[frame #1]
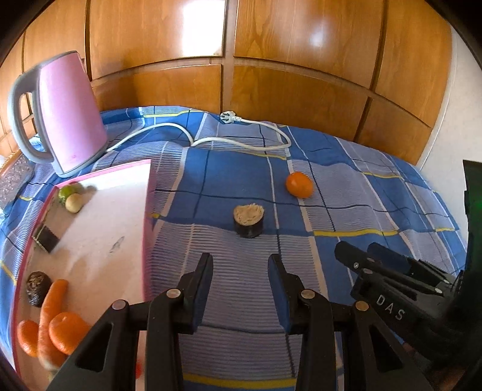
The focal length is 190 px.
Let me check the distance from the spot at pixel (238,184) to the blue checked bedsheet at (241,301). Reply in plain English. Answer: The Euclidean distance from the spot at pixel (238,184) to the blue checked bedsheet at (241,301) measures 153 millimeters.
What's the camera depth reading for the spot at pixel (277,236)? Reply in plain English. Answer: From where the picture was taken, the spot at pixel (277,236) is about 201 millimeters away.
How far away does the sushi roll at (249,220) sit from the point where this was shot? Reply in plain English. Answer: From the look of it, the sushi roll at (249,220) is 184 millimeters from the camera.
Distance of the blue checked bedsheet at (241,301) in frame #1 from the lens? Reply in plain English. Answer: The blue checked bedsheet at (241,301) in frame #1 has a depth from the camera of 146 millimeters.
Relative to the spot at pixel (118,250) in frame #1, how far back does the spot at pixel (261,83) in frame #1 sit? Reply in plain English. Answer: The depth of the spot at pixel (261,83) in frame #1 exceeds that of the spot at pixel (118,250) in frame #1 by 198 millimeters.
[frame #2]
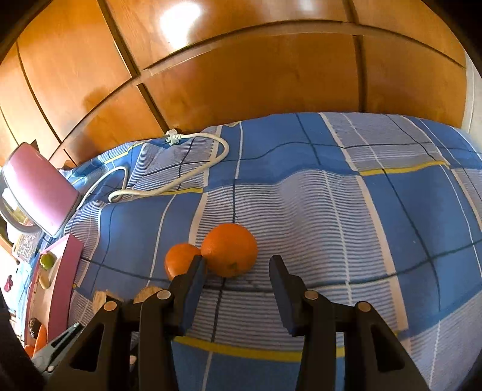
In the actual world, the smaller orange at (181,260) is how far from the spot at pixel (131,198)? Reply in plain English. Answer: distance from the smaller orange at (181,260) to the spot at pixel (131,198) is roughly 156 millimeters
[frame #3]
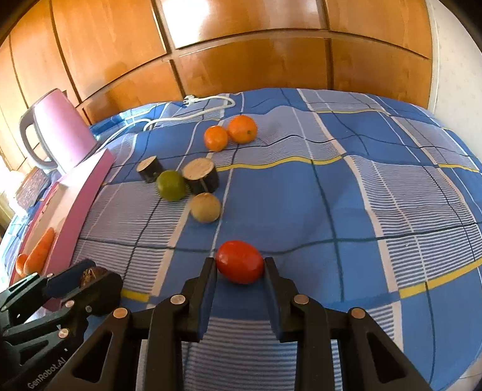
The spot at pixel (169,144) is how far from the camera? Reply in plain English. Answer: Measured from the camera, the spot at pixel (169,144) is 300 millimeters away.
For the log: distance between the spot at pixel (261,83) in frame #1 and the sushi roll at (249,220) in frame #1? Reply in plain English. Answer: The spot at pixel (261,83) in frame #1 and the sushi roll at (249,220) in frame #1 are 351 millimeters apart.
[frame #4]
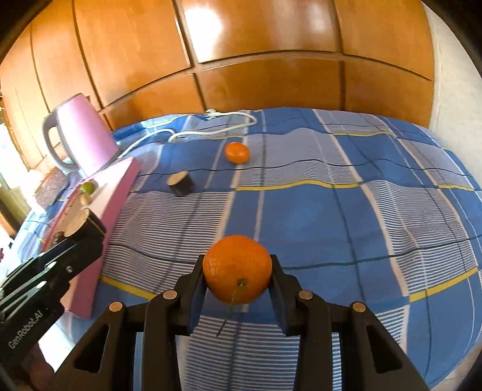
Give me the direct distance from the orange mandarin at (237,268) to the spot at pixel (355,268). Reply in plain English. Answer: Taking depth into account, the orange mandarin at (237,268) and the spot at pixel (355,268) are 110 millimeters apart.
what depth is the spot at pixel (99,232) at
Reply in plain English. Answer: The distance between the lens and the spot at pixel (99,232) is 117 millimeters.
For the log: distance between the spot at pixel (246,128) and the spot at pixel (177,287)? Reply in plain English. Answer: The 3D distance between the spot at pixel (246,128) and the spot at pixel (177,287) comes to 343 millimeters.
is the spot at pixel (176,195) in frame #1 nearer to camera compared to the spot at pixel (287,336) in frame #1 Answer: nope
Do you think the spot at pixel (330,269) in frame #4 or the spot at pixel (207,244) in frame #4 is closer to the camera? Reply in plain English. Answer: Of the spot at pixel (330,269) in frame #4 and the spot at pixel (207,244) in frame #4, the shallower in depth is the spot at pixel (330,269) in frame #4.
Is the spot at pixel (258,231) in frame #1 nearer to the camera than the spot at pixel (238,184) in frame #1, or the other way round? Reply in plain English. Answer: Looking at the spot at pixel (238,184) in frame #1 and the spot at pixel (258,231) in frame #1, the camera sits closer to the spot at pixel (258,231) in frame #1.
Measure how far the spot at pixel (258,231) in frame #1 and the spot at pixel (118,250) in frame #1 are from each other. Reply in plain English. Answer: Measured point to point, the spot at pixel (258,231) in frame #1 and the spot at pixel (118,250) in frame #1 are 149 millimeters apart.
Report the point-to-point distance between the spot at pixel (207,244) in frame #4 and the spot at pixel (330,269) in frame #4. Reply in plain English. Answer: The segment joining the spot at pixel (207,244) in frame #4 and the spot at pixel (330,269) in frame #4 has a length of 118 millimeters.
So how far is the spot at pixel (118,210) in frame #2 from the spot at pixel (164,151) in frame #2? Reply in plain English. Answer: The straight-line distance between the spot at pixel (118,210) in frame #2 and the spot at pixel (164,151) in frame #2 is 150 millimeters.
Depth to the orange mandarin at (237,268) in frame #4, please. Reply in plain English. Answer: The camera depth at the orange mandarin at (237,268) in frame #4 is 90 millimeters.
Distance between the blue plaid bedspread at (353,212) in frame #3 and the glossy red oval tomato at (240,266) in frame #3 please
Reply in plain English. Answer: Measured in 3D, the distance from the blue plaid bedspread at (353,212) in frame #3 to the glossy red oval tomato at (240,266) in frame #3 is 105 millimeters.
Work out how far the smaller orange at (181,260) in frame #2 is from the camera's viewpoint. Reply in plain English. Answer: The camera sees the smaller orange at (181,260) in frame #2 at a depth of 128 millimeters.
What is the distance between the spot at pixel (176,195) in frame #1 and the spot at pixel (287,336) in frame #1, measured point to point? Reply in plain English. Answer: The segment joining the spot at pixel (176,195) in frame #1 and the spot at pixel (287,336) in frame #1 has a length of 203 millimeters.
